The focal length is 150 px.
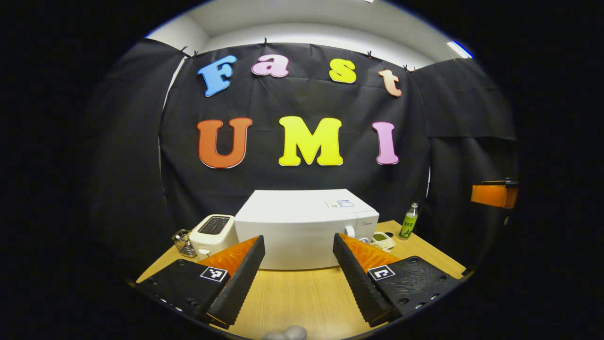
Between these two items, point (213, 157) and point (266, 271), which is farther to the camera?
point (213, 157)

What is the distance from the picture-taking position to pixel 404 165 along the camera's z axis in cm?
80.6

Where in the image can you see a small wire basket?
(180, 242)

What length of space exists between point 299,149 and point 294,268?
2.093 feet

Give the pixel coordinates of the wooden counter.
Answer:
(302,297)

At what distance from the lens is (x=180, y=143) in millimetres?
636

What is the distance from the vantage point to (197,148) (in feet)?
2.214

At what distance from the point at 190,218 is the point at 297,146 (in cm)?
81.7

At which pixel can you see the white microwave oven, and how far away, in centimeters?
(302, 226), 36.3 centimeters

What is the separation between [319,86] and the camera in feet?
2.519

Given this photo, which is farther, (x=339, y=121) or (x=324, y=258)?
(x=339, y=121)

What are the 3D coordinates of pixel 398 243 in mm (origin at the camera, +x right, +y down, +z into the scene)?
(448, 372, 513)

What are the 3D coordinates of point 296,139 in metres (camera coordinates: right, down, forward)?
(-0.026, -0.204, 0.791)

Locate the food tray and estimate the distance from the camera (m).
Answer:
(383, 240), 0.549 m

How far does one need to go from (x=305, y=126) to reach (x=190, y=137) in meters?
0.657

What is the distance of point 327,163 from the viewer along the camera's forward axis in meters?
0.828

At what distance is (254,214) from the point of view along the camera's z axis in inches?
15.05

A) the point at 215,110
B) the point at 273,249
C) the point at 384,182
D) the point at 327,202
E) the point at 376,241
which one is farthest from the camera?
the point at 384,182

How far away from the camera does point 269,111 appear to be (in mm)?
754

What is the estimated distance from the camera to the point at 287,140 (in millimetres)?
785

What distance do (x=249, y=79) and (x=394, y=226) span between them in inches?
50.35

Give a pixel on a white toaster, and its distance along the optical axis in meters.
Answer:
[212,233], 0.380 meters

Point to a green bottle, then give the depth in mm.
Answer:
(408,222), 512 mm
